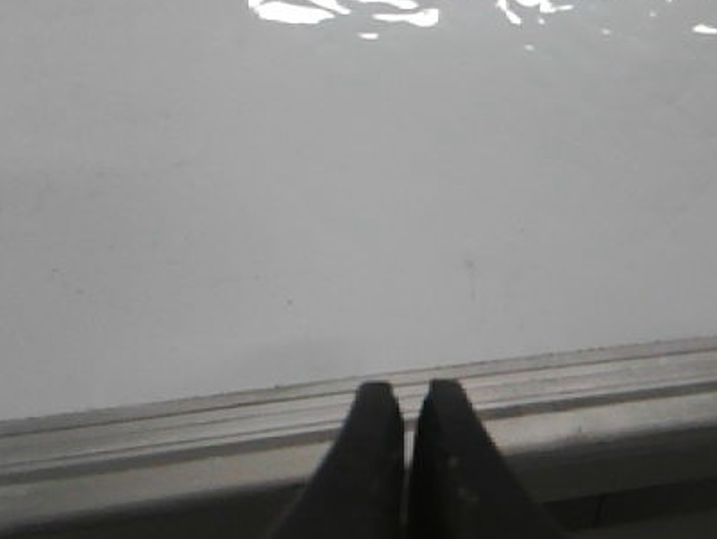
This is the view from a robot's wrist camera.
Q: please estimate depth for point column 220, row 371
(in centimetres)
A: ~16.7cm
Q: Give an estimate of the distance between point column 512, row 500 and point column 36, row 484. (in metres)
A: ~0.103m
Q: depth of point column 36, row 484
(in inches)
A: ~6.3in
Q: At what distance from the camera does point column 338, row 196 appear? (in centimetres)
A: ~17.3cm
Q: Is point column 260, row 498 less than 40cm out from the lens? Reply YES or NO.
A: YES
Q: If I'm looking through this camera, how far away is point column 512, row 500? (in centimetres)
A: ~8.4cm
